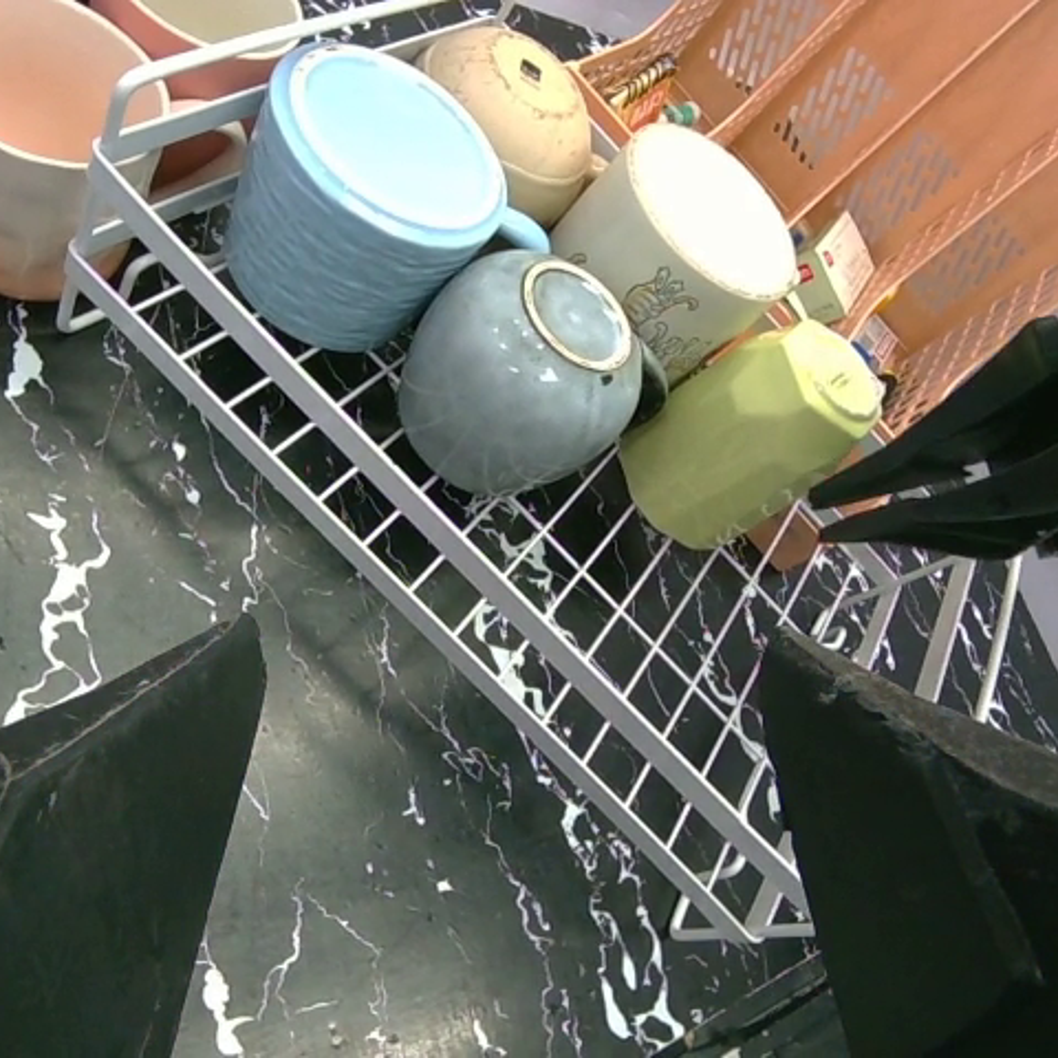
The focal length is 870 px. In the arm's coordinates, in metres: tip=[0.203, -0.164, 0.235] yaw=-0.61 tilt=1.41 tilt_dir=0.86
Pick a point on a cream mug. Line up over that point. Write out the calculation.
Cream mug: at (7, 78)
Spot straight below the gripper: (185, 837)
Error right in the image ≈ -0.136 m
Error up in the image ≈ 0.264 m
Image right, in the arm's axes = (cos(yaw), sin(yaw)) = (cos(-0.61), sin(-0.61)) = (0.820, -0.573)
Image up, in the arm's axes = (-sin(yaw), cos(yaw)) = (0.573, 0.820)
Move = error right · image right + error up · image up = -0.136 · (0.820, -0.573) + 0.264 · (0.573, 0.820) = (0.040, 0.294) m
Target = tip + move = (0.203, -0.164) + (0.040, 0.294) = (0.243, 0.130) m
Distance to move = √(0.040² + 0.294²) = 0.297 m
Already lined up (within 0.02 m)? 0.297 ≥ 0.02, so no
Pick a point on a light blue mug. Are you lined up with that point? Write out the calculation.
Light blue mug: at (369, 197)
Spot straight below the gripper: (185, 837)
Error right in the image ≈ -0.006 m, ignoring height (the point only appears right of the landing spot because of the viewpoint)
Error up in the image ≈ 0.203 m
Image right, in the arm's axes = (cos(yaw), sin(yaw)) = (cos(-0.61), sin(-0.61)) = (0.820, -0.573)
Image up, in the arm's axes = (-sin(yaw), cos(yaw)) = (0.573, 0.820)
Move = error right · image right + error up · image up = -0.006 · (0.820, -0.573) + 0.203 · (0.573, 0.820) = (0.111, 0.170) m
Target = tip + move = (0.203, -0.164) + (0.111, 0.170) = (0.314, 0.006) m
Distance to move = √(0.111² + 0.170²) = 0.203 m
Lined up (within 0.02 m)? 0.203 ≥ 0.02, so no
